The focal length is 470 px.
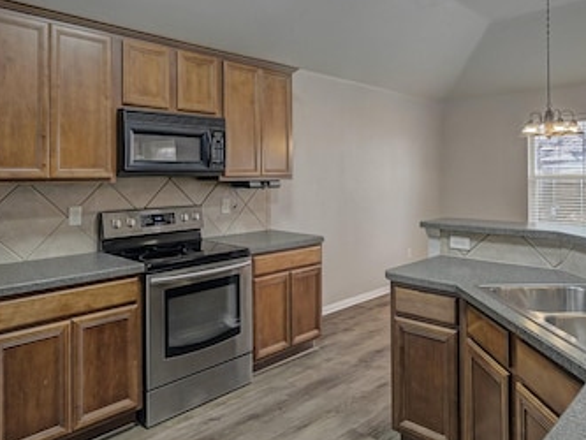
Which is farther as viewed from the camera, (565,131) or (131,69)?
(565,131)

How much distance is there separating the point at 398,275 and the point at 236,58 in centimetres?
217

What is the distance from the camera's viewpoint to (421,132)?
637 cm

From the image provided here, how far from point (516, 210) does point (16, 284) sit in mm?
5705

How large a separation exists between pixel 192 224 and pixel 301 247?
878mm

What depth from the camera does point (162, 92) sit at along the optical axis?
316cm

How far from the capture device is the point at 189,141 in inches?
130

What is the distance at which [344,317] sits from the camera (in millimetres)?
5009

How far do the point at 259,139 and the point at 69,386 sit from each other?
220cm

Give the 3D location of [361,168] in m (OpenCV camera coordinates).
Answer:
(0.79, -0.62, 5.46)

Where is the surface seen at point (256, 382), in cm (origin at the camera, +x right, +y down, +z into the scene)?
(-26, 112, 344)

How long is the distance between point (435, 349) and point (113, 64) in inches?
97.1

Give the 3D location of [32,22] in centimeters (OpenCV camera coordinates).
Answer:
(-144, -110, 251)

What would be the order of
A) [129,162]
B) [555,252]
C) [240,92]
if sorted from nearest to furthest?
[555,252]
[129,162]
[240,92]

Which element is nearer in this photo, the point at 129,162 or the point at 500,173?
the point at 129,162

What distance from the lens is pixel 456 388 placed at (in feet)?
7.53

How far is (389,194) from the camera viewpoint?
5.90m

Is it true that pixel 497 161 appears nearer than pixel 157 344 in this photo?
No

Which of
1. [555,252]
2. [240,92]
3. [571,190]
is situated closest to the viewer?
[555,252]

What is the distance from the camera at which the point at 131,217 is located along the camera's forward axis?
331cm

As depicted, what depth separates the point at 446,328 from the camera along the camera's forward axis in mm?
2294

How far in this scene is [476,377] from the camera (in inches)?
84.5

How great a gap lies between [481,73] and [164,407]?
5187 mm
